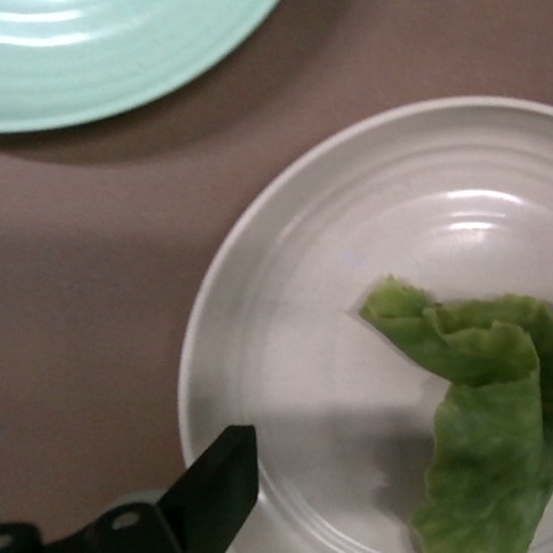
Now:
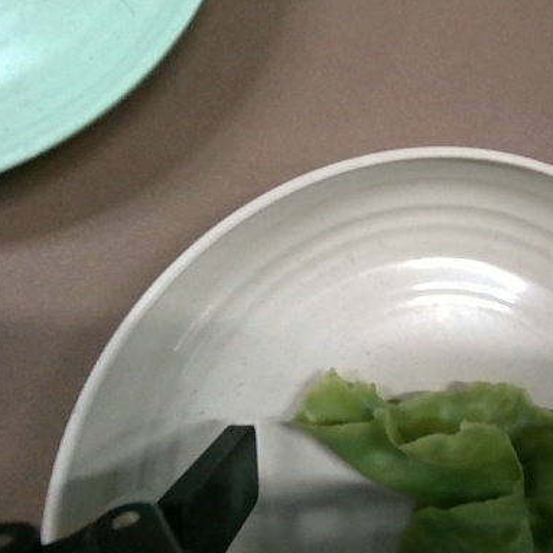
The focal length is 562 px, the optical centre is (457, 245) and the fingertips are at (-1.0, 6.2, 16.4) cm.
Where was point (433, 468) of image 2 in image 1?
[468, 356]
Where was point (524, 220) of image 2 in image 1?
out of view
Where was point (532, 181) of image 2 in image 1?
out of view
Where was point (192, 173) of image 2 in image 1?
[282, 107]
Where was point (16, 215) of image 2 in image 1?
[145, 135]
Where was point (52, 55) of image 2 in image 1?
[173, 2]
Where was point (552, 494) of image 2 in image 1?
out of view
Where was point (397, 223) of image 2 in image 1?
[449, 158]
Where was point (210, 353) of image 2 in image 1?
[294, 255]
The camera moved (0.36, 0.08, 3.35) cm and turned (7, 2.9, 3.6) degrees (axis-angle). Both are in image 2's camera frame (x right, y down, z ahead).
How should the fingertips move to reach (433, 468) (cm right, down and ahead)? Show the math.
In image 1: (468, 356)
Lens distortion: small
Corrected for the turn = (468, 356) rotated by (-7, -2.9, -3.6) degrees = (449, 429)
Parallax in y = 429 − 468 = -39 px
Pixels from centre = 429 − 245 = 184 px
Depth = (focal length × move down − pixels from centre × move ahead) ÷ parallax = (562 × 0.08 − 184 × 3.35) ÷ (-39) = (44.96 − 616.4) ÷ (-39) = -571.44 ÷ (-39) = 14.7 cm
Right of the camera = (x − centre x) × depth ÷ focal length = (433 − 457) × 14.7 ÷ 562 = -0.6 cm
Down from the camera = (y − centre y) × depth ÷ focal length = (468 − 245) × 14.7 ÷ 562 = 5.8 cm
Offset = (right, down, depth) − fingertips = (-0.6, 5.8, 14.7) − (-1.0, 6.2, 16.4) = (0.4, -0.4, -1.7) cm
Between the fingers? yes
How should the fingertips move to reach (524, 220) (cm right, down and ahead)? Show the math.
In image 1: out of view, so can't triangulate
Estimated depth ≈ 17.5 cm
Right of the camera = (x − centre x) × depth ÷ focal length = (524 − 457) × 17.5 ÷ 562 = 2.1 cm
Down from the camera = (y − centre y) × depth ÷ focal length = (220 − 245) × 17.5 ÷ 562 = -0.8 cm
Offset = (right, down, depth) − fingertips = (2.1, -0.8, 17.5) − (-1.0, 6.2, 16.4) = (3.1, -7.0, 1.1) cm
Between the fingers? no
